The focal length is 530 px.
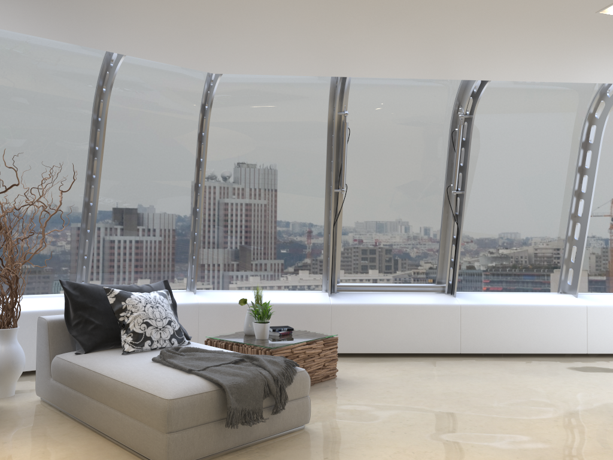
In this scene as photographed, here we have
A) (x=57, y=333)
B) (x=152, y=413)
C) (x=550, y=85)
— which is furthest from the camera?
(x=550, y=85)

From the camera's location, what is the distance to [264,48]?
433 centimetres

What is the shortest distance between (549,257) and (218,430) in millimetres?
5167

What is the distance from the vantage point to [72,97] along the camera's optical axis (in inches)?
210

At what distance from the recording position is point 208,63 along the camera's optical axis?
4698mm

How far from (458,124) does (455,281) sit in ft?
6.14

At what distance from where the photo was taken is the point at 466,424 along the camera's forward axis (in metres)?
3.86

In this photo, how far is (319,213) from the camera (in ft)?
21.3

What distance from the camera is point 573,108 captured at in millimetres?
6239

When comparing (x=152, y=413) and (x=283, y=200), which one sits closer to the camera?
(x=152, y=413)

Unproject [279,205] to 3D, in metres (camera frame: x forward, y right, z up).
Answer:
(6.45, -0.32, 0.30)

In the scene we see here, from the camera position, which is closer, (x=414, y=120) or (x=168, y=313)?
(x=168, y=313)

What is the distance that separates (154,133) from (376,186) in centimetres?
265

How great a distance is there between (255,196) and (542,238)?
3.64 metres

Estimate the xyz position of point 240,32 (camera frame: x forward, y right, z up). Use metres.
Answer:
(4.03, -0.50, 1.50)

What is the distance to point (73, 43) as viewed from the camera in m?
4.27

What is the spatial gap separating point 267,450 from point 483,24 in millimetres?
3287

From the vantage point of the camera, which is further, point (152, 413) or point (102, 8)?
point (102, 8)

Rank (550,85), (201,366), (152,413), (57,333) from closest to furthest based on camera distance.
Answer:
1. (152,413)
2. (201,366)
3. (57,333)
4. (550,85)

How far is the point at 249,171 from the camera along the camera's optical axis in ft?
20.8

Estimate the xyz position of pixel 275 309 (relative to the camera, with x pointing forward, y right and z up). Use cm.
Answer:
(619, -37, -93)

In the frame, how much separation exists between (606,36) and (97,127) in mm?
4683

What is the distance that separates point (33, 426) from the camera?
147 inches
